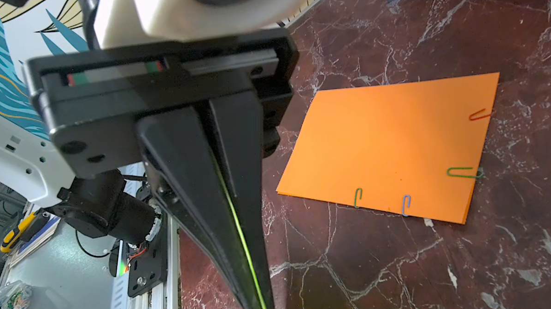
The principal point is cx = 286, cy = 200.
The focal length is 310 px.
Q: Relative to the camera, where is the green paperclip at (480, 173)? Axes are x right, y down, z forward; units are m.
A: [0.171, -0.019, 0.270]
